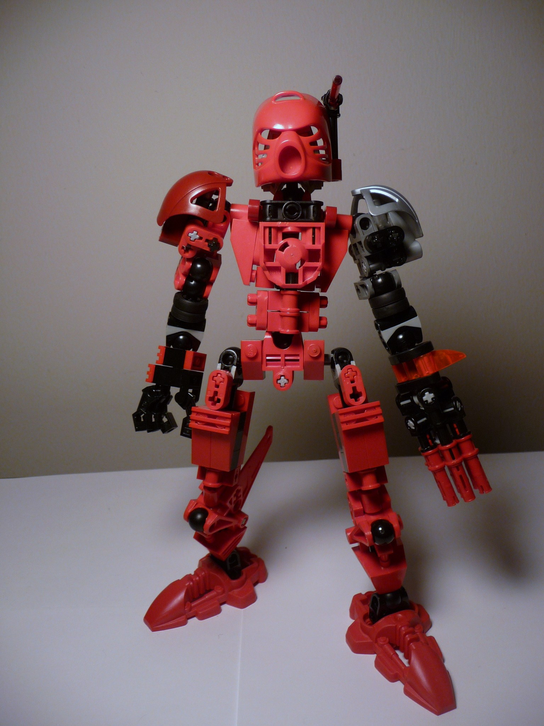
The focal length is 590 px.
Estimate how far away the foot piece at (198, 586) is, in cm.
26.5
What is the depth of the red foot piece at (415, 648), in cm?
22.6
